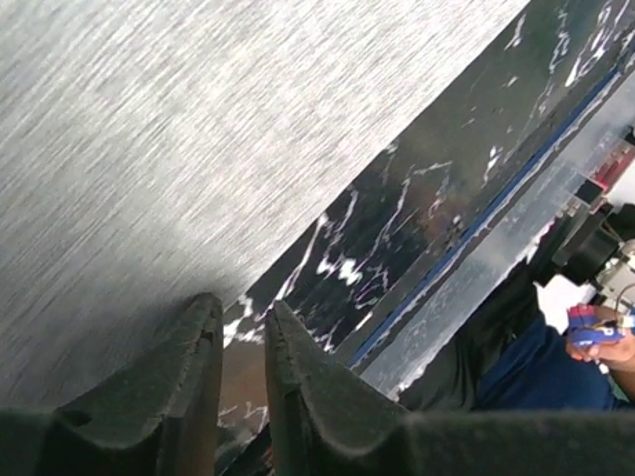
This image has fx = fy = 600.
Along the viewing direction, how far away is the spot at pixel column 62, row 384 (inches)? Round it. Answer in JSON.
=> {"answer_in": 5}
So how far away from us is the spot at pixel column 240, row 359 in this picture (inches)? Round it. Answer in JSON.
=> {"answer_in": 8}
How far into the scene is the spot at pixel column 86, row 254, counting from the camera (inches)? Round it. Answer in JSON.
=> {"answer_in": 4}
Give me the depth of the spot at pixel column 632, row 253. In inches, please. Round it. Answer in JSON.
=> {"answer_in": 44}
